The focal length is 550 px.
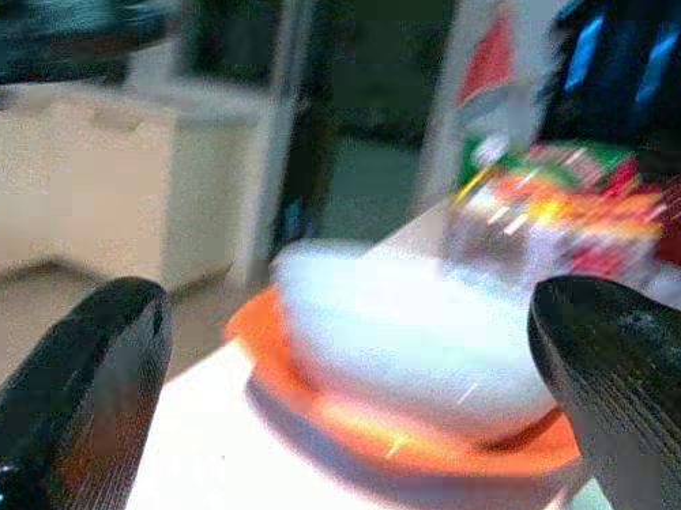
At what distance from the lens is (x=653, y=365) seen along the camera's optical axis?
0.069 m

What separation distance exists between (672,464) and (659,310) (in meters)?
0.020

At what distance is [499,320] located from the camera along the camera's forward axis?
20.7cm

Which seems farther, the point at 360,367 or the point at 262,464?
the point at 262,464

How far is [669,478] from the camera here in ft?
0.224

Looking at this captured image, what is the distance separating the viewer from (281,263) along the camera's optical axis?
0.813 feet

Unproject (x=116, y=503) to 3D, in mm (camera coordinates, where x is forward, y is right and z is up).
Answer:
(74, -31, -34)

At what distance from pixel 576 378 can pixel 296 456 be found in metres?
0.207

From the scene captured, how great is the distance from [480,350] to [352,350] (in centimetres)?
4.9

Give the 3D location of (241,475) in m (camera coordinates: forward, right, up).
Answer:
(0.252, -0.046, -0.102)

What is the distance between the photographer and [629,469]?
7.7 cm

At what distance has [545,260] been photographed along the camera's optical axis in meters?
0.420

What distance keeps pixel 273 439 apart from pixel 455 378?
114 mm

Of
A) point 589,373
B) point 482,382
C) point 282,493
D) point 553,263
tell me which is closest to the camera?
point 589,373

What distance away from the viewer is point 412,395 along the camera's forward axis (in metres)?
0.213

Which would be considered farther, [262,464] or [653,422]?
[262,464]

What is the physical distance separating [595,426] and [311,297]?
155 mm

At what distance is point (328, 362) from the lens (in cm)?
22.6

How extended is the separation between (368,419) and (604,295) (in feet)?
0.497

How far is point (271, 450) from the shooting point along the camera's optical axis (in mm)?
270

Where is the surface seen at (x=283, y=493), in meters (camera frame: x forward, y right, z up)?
(0.246, -0.025, -0.107)

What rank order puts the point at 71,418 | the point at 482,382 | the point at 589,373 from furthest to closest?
the point at 482,382
the point at 589,373
the point at 71,418

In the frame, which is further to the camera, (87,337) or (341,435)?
(341,435)
